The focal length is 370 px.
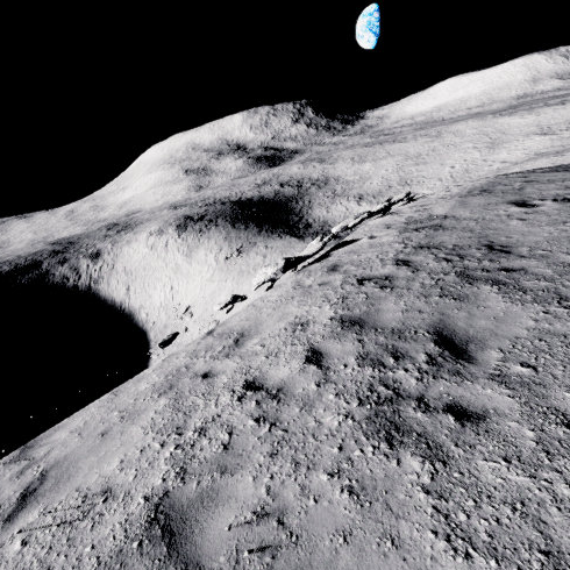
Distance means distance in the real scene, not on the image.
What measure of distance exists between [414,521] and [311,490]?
940 mm

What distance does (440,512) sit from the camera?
9.81 feet

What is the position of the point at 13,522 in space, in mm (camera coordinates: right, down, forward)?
(-3128, 2737, 4248)

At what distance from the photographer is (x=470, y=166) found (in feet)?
233

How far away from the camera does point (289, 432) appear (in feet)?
14.1

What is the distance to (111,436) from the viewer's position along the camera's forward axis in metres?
5.43

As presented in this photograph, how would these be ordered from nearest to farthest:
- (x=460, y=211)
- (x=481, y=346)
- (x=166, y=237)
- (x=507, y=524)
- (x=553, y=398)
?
(x=507, y=524) < (x=553, y=398) < (x=481, y=346) < (x=460, y=211) < (x=166, y=237)

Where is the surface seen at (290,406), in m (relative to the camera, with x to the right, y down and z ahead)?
(0.06, 1.55, 4.73)

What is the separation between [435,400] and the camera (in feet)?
13.7

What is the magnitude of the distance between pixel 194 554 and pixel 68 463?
9.69 ft

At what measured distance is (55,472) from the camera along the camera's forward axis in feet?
16.3

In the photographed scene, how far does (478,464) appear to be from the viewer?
10.8 feet

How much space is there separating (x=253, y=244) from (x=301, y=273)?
2256 inches

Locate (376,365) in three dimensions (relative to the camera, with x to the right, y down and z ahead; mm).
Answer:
(1243, 1107, 5103)

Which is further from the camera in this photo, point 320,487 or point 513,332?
point 513,332

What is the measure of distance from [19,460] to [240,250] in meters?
62.4

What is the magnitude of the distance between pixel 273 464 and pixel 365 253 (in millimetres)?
8078

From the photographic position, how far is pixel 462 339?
17.0ft

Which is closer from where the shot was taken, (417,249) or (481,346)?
(481,346)

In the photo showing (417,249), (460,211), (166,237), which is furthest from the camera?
(166,237)

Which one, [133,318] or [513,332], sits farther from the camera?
[133,318]

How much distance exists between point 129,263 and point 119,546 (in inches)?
3061

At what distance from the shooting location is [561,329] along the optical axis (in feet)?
15.9
